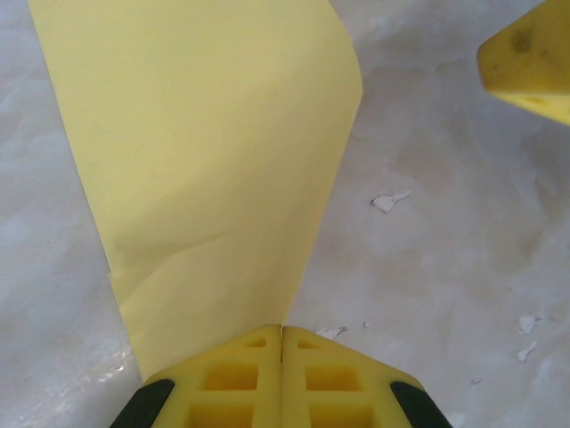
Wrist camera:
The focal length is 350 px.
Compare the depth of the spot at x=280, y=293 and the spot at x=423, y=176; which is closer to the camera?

spot at x=280, y=293

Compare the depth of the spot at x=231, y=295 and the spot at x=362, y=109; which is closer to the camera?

spot at x=231, y=295

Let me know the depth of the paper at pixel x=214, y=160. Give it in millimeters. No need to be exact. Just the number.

114

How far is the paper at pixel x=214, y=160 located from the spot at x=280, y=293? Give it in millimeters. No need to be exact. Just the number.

48

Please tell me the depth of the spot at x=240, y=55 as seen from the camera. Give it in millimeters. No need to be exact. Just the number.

124

